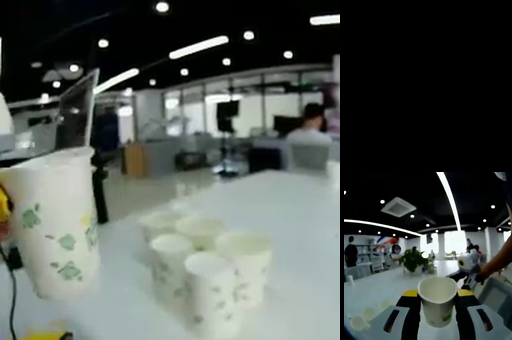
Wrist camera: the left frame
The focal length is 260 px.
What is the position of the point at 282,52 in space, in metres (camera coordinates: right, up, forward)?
(2.110, 2.498, 4.690)

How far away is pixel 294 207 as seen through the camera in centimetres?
64.4

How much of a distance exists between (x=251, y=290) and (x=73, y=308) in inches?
9.93

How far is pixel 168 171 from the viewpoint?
5502 mm

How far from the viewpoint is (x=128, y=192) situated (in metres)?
4.210

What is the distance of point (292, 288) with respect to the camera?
308 millimetres

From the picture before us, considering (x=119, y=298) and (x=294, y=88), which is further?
(x=294, y=88)

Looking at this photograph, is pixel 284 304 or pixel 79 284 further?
pixel 284 304

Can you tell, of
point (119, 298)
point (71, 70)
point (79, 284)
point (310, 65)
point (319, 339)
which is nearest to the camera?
point (79, 284)

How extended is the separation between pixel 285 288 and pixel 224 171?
4.714 meters

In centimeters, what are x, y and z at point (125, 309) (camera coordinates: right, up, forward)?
(-6.6, -18.1, 31.5)

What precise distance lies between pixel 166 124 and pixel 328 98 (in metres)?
3.633

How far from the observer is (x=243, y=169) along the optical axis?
4.787 m

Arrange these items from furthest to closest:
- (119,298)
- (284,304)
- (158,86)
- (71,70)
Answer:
(158,86)
(71,70)
(119,298)
(284,304)

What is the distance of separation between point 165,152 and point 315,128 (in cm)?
371.1

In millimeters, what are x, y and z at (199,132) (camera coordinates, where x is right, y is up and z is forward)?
(614, 832, 5670)

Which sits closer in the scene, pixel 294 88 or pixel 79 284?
pixel 79 284

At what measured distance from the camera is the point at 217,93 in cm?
572.9

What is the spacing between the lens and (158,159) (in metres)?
5.371

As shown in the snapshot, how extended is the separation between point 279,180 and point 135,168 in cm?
458.5

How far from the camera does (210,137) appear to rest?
560.3 cm

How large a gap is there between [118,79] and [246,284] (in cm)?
616.3

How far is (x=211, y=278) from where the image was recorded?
23.9 cm
